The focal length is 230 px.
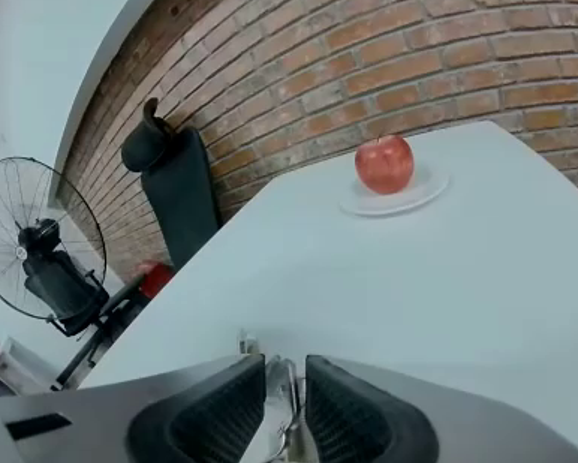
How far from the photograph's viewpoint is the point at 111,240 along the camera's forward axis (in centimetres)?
163.0

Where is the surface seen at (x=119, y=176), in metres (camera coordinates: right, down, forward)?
(-0.938, -0.324, 1.079)

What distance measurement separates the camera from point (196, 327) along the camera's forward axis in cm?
25.2

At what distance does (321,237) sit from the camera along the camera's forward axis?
0.982 ft

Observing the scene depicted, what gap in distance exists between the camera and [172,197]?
2.557 feet

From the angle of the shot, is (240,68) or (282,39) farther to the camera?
(240,68)

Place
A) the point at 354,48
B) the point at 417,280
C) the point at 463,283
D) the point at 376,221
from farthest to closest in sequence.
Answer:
the point at 354,48 > the point at 376,221 > the point at 417,280 > the point at 463,283

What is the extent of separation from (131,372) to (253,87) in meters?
0.708

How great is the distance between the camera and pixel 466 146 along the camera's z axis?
34.0 cm

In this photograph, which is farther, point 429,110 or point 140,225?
point 140,225

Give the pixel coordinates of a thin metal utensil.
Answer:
(286, 397)

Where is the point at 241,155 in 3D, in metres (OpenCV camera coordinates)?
(-0.157, -0.258, 0.742)

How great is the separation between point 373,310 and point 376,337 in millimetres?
25

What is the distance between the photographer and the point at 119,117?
84.0 cm

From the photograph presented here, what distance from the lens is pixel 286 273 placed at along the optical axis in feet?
0.876

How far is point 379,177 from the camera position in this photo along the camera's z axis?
0.287m

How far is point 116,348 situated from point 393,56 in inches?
31.63

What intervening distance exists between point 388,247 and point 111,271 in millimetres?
2783
